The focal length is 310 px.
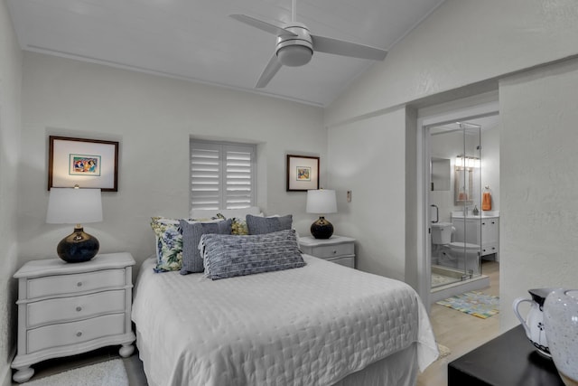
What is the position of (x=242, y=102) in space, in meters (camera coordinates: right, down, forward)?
(-0.54, -1.04, 3.56)

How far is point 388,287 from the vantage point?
2006mm

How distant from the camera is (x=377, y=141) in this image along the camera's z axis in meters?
3.49

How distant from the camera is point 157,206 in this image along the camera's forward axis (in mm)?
3045

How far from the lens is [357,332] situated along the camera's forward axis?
1678 millimetres

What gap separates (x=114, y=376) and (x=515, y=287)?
299 centimetres

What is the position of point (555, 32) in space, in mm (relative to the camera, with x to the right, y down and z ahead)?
(1765, -1063, 2045)

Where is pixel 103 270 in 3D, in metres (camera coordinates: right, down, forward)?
(-1.42, 0.60, 2.37)

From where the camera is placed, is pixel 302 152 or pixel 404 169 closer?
pixel 404 169

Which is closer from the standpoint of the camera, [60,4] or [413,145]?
[60,4]

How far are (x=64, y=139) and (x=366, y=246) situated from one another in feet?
10.5

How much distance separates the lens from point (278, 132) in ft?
12.5

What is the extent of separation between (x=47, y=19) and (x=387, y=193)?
3326 millimetres

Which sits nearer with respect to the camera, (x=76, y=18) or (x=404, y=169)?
(x=76, y=18)

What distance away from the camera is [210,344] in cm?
132

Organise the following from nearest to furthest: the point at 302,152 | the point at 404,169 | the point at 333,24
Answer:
the point at 333,24 < the point at 404,169 < the point at 302,152

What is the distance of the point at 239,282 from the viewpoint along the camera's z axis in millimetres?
2113

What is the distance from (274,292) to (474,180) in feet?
15.4

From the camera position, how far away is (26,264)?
2365 millimetres

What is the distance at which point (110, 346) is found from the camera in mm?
2633

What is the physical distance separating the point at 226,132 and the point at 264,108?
0.58 metres

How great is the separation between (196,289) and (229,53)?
85.9 inches

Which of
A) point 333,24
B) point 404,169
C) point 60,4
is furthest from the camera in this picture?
point 404,169
